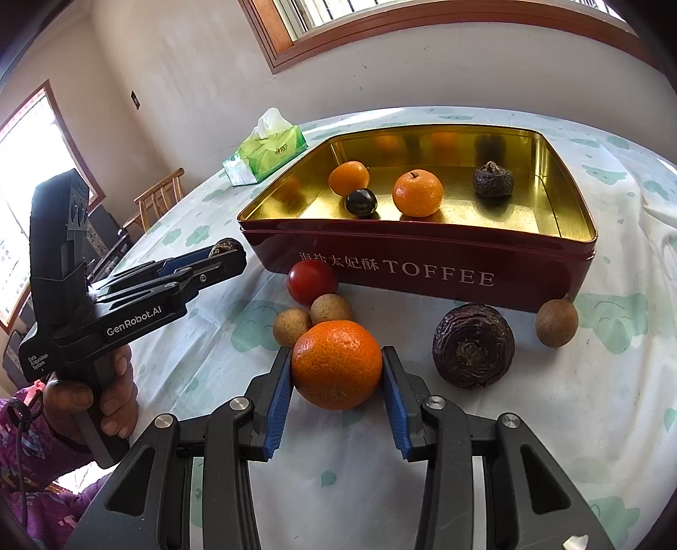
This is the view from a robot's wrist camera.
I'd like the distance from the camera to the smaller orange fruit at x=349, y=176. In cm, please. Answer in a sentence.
The smaller orange fruit at x=349, y=176 appears at a camera distance of 22.9 cm.
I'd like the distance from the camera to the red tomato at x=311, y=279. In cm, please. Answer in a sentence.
The red tomato at x=311, y=279 appears at a camera distance of 15.1 cm.
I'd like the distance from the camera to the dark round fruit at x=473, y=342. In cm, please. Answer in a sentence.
The dark round fruit at x=473, y=342 appears at a camera distance of 9.4 cm.
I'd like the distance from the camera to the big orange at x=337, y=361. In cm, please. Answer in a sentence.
The big orange at x=337, y=361 appears at a camera distance of 9.8 cm.
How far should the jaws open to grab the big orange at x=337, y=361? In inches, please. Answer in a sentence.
A gripper closing on the big orange at x=337, y=361 needs an opening of about 1.5 in.
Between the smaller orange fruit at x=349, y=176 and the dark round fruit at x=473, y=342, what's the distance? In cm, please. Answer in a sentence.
The smaller orange fruit at x=349, y=176 and the dark round fruit at x=473, y=342 are 19.0 cm apart.
